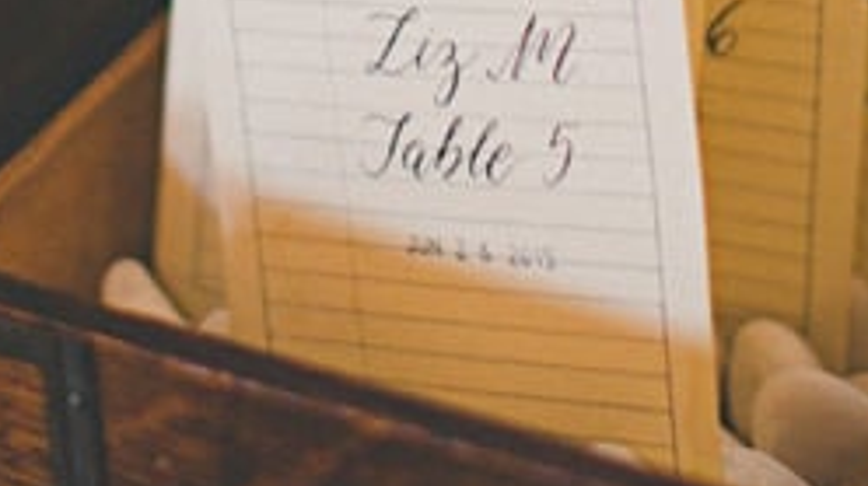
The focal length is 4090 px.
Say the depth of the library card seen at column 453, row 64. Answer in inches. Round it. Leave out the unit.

23

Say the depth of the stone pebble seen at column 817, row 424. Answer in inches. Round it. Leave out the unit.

24

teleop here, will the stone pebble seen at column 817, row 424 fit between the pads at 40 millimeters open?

yes

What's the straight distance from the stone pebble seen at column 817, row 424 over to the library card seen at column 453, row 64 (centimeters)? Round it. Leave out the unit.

8

